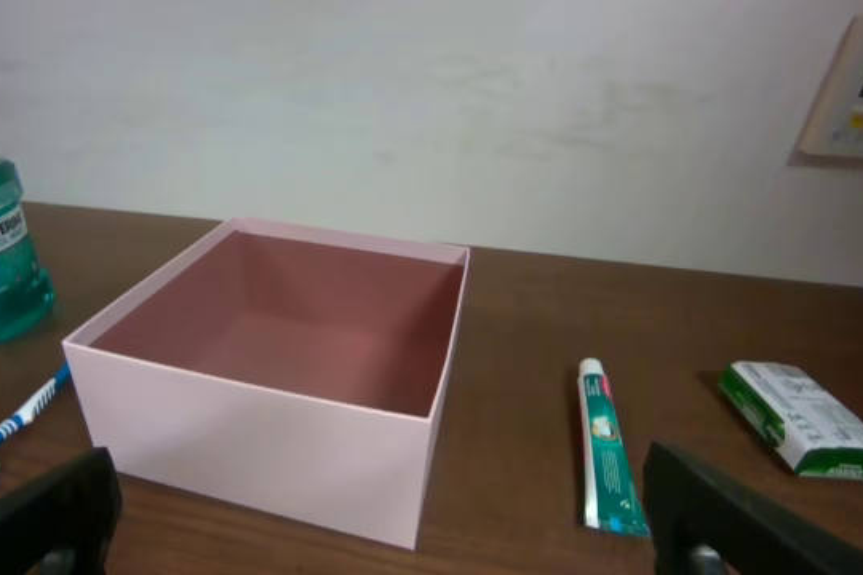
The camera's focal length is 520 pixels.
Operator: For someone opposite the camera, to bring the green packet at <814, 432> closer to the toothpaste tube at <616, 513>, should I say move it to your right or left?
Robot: right
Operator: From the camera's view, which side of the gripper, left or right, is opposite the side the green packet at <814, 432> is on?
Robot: left
